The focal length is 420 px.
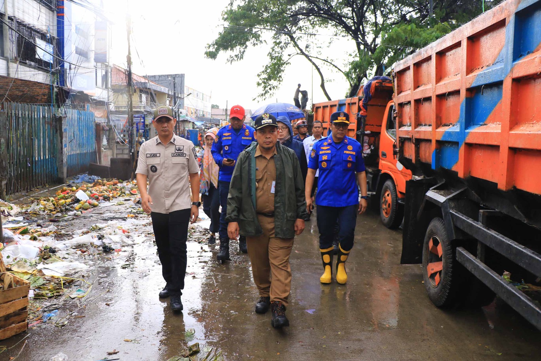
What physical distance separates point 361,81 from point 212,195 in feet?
43.2

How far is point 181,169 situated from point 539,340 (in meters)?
3.47

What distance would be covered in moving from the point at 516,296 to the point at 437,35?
10.3m

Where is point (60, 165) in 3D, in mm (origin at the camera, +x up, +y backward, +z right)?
(485, -13242, -6617)

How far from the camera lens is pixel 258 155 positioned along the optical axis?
12.5 ft

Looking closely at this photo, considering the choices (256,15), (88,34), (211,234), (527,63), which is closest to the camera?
(527,63)

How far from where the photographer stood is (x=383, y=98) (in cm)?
903

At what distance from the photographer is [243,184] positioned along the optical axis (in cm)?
381

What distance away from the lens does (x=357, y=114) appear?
9.48m

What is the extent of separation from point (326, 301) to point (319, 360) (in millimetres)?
1220

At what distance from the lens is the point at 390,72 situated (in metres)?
10.6

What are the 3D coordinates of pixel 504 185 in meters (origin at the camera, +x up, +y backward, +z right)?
(-0.03, -2.89, 1.62)

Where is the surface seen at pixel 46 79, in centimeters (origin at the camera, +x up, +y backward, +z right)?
(518, -2148, -1144)

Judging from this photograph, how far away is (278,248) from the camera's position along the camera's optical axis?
3.76m

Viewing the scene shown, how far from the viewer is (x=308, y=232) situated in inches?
300

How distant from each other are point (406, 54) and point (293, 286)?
32.5ft

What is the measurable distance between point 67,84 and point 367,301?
23202 millimetres

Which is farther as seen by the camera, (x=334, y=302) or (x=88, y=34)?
(x=88, y=34)

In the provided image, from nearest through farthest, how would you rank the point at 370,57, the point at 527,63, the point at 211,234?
the point at 527,63, the point at 211,234, the point at 370,57

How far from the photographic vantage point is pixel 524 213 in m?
2.86

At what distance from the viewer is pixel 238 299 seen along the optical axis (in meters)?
4.37

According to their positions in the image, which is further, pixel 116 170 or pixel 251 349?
pixel 116 170
